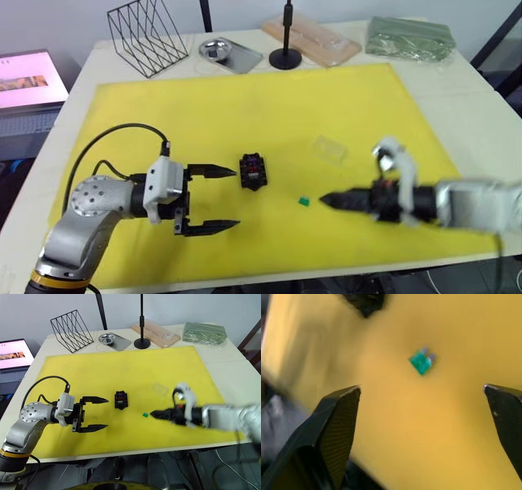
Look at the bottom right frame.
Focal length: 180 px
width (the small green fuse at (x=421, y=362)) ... 1.6 cm
